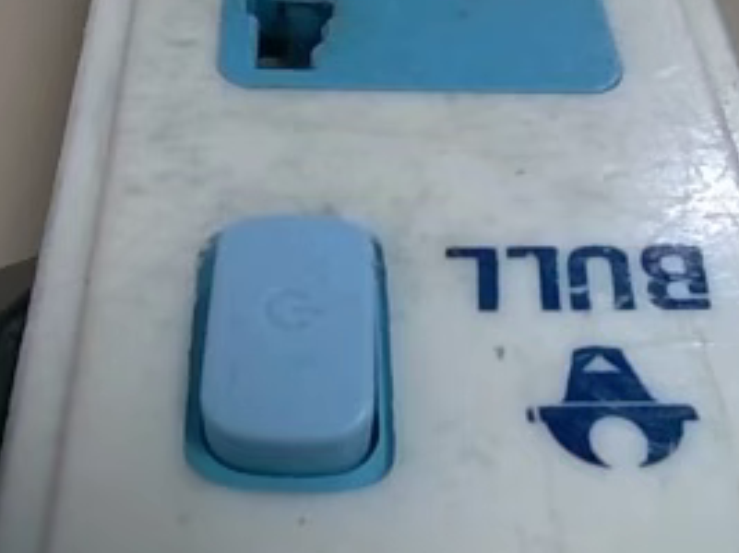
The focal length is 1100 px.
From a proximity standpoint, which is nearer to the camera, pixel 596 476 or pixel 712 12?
pixel 596 476

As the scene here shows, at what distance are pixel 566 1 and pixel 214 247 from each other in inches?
1.55

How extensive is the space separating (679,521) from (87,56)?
2.22 inches

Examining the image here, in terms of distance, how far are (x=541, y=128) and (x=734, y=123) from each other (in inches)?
0.61

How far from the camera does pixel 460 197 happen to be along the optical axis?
7.8 centimetres

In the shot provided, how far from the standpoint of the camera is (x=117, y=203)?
7.6cm

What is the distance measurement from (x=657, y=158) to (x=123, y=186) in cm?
3.9

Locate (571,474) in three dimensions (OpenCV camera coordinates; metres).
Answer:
(0.012, 0.012, 0.067)

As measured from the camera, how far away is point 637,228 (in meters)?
0.078

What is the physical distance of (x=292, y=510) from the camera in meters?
0.064

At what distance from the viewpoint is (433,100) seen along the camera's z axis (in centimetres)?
8.4

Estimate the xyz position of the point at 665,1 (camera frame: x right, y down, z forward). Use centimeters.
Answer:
(2.5, -2.4, 9.4)

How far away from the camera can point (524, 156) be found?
81mm

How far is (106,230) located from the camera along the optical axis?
74 millimetres

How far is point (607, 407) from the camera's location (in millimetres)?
69

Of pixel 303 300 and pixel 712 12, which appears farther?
pixel 712 12

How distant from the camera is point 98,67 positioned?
0.282ft

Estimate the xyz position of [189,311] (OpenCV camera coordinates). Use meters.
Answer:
(-0.012, 0.002, 0.071)

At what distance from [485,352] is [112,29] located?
4.2 centimetres
